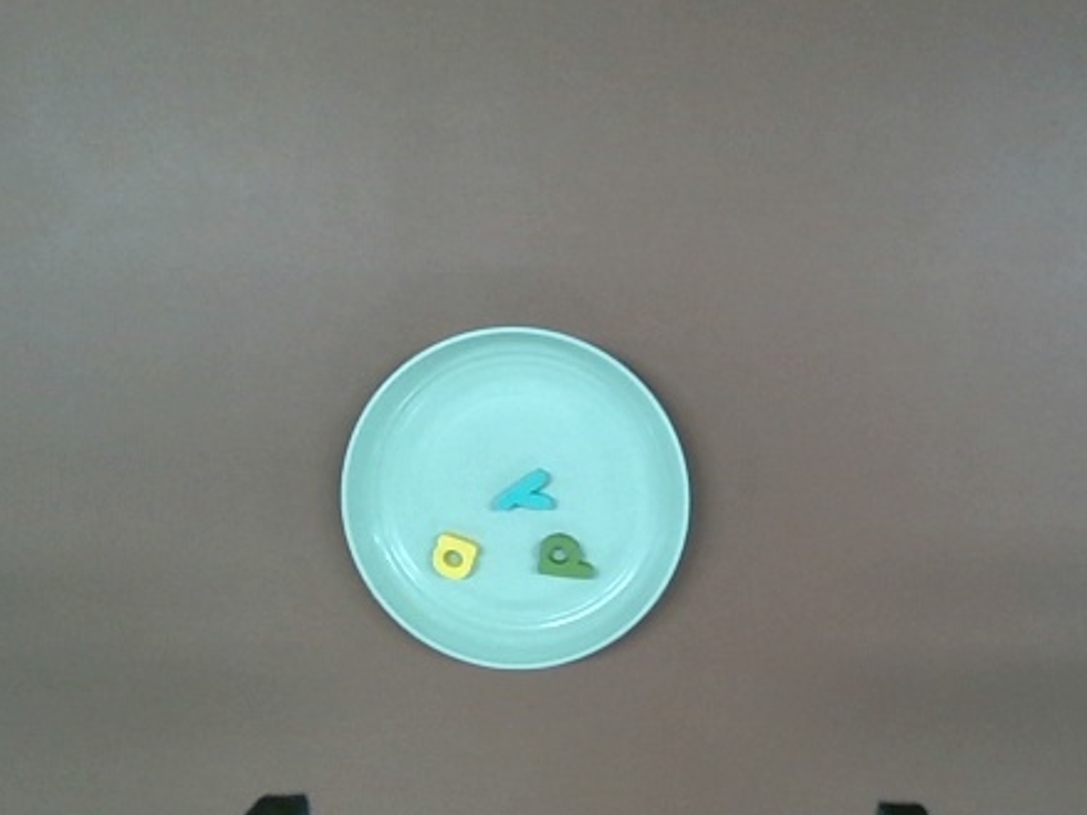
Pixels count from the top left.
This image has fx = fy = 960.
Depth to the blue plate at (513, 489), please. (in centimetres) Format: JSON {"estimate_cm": 56.5}
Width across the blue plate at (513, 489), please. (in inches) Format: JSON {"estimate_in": 7.8}
